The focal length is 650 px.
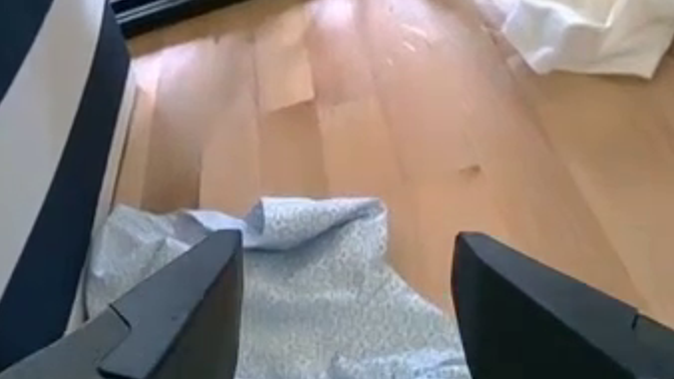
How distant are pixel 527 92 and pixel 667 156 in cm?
10.0

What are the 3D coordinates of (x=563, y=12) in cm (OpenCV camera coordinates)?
(15.0, -11.9, 44.2)

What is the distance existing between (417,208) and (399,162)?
44 millimetres

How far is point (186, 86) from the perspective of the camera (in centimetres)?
57.3

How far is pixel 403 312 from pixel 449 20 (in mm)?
283

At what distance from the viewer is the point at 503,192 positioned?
39.8 centimetres

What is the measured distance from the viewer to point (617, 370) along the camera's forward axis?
6.6 cm

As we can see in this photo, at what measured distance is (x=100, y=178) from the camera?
1.486ft

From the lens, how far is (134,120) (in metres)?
0.55

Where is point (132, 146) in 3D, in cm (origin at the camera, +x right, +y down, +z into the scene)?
(-17.2, -3.6, 52.9)

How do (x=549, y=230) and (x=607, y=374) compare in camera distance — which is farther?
(x=549, y=230)

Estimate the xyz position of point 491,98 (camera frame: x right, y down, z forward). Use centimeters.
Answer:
(10.6, -6.4, 45.8)

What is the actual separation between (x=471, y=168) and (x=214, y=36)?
1.049 ft

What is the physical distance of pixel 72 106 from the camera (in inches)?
16.32

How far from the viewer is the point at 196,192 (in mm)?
468

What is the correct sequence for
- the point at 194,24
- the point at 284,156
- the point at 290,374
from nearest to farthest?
the point at 290,374
the point at 284,156
the point at 194,24

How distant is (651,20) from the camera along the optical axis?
1.433 ft

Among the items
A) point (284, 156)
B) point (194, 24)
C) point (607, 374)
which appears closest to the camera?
point (607, 374)

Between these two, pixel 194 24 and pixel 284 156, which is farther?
pixel 194 24

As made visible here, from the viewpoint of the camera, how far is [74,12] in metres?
0.44

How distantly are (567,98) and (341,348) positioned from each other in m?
0.23

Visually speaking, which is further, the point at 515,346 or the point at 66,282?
the point at 66,282

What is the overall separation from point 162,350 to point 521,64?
0.45 m
